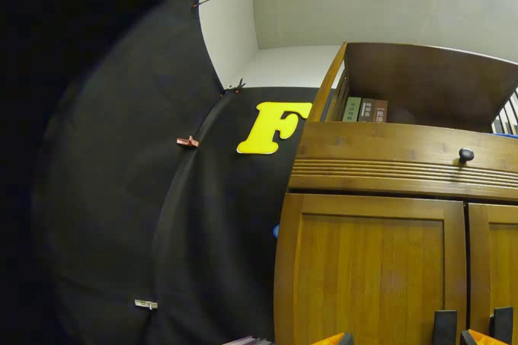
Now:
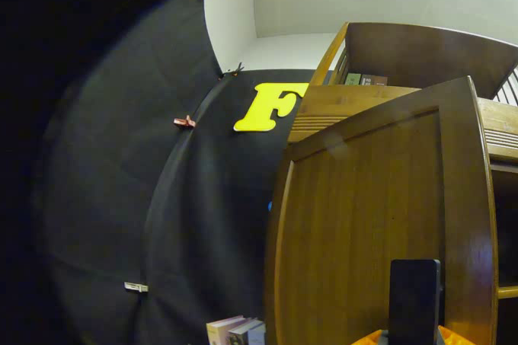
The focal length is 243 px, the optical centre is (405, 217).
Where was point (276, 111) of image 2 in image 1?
[278, 133]
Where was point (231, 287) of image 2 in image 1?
[240, 307]
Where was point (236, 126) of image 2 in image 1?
[239, 148]
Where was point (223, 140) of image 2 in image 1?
[227, 162]
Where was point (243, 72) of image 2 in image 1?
[244, 89]
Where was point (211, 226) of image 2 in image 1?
[218, 248]
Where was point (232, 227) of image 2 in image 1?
[239, 250]
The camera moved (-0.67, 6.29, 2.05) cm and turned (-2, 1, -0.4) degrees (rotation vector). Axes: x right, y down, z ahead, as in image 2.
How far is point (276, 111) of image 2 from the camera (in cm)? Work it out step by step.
Same point in image 1: (278, 133)
Lens distortion: too large to triangulate
Estimated depth: about 80.1 cm
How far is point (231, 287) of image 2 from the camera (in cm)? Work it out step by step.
Same point in image 1: (240, 307)
Lens distortion: too large to triangulate
Estimated depth: about 62.6 cm
